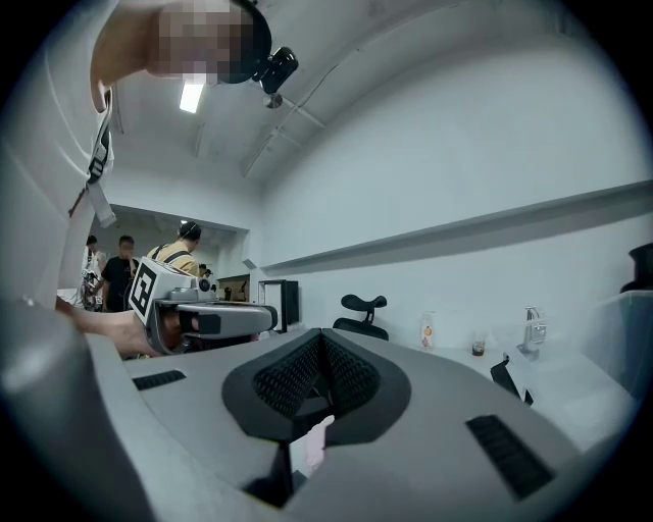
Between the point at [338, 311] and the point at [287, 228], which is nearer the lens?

point at [338, 311]

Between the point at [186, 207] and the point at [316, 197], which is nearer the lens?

point at [316, 197]

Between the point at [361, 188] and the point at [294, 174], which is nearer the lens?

point at [361, 188]

